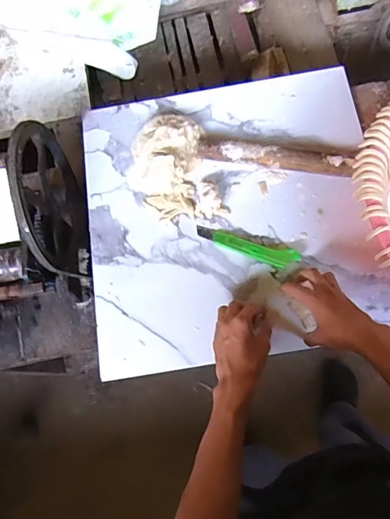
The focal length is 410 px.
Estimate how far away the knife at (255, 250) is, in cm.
67.2
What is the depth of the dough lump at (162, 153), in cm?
70.8
